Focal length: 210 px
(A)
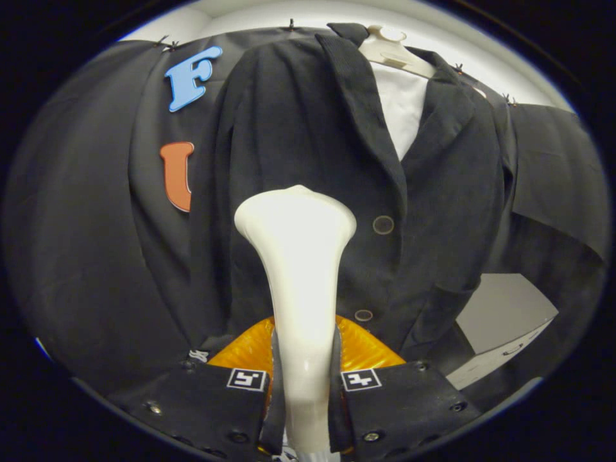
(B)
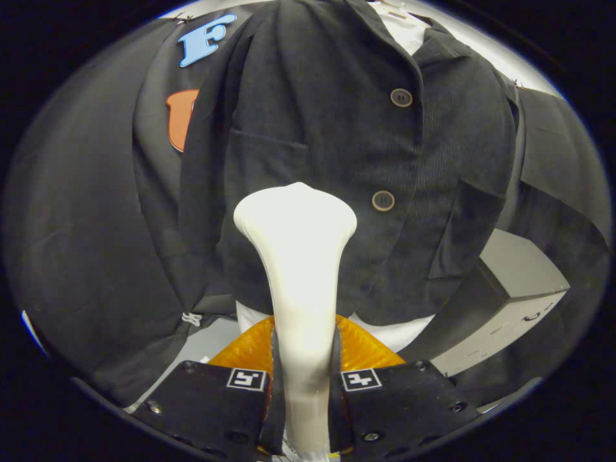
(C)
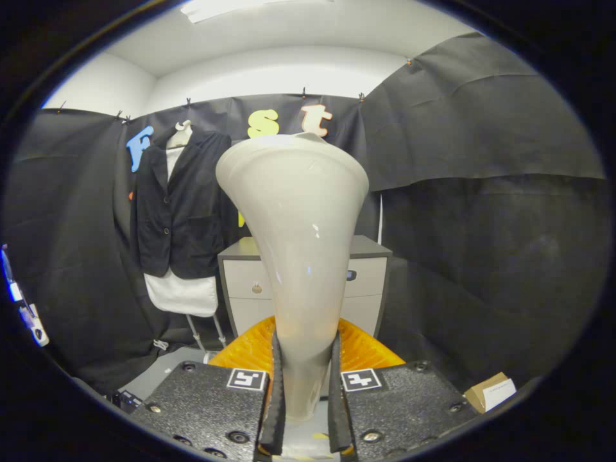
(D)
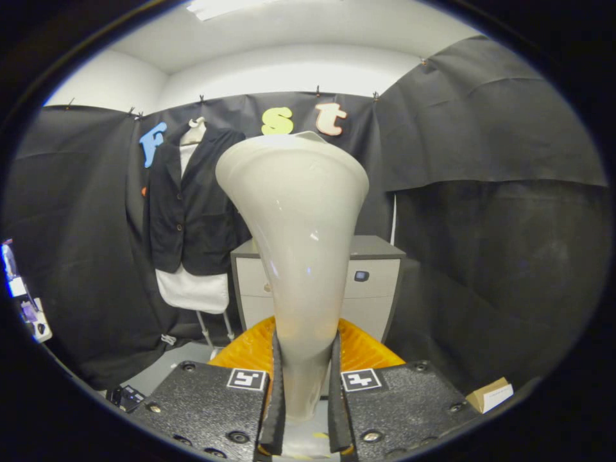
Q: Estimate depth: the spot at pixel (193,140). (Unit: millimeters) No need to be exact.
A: 656 mm.
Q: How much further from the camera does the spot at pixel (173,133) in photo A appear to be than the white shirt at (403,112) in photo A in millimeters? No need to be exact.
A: 437 mm.
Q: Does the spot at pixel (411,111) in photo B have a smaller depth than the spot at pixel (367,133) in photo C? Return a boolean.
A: True
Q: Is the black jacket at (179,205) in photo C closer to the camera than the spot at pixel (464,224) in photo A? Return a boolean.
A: False
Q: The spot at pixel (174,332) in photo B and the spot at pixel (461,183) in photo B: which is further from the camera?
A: The spot at pixel (174,332) in photo B.
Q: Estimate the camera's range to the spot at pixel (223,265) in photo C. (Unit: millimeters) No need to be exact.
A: 538 mm.
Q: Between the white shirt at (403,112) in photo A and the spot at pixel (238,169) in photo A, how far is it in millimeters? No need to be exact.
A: 183 mm.
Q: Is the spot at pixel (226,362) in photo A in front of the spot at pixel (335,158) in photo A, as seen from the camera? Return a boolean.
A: True
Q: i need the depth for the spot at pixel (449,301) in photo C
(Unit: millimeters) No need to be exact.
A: 674 mm.
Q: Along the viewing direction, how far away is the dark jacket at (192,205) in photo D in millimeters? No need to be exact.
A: 628 mm.
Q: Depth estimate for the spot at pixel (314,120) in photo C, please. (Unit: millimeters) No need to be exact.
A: 1112 mm.
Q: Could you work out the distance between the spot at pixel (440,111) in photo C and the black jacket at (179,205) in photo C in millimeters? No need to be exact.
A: 1062 mm.
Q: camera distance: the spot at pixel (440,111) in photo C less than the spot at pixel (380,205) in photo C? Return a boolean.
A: True
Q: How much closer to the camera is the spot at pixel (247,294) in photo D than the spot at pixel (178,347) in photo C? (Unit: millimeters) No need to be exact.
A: 556 mm.
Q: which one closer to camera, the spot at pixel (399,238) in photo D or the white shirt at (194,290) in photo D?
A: The white shirt at (194,290) in photo D.
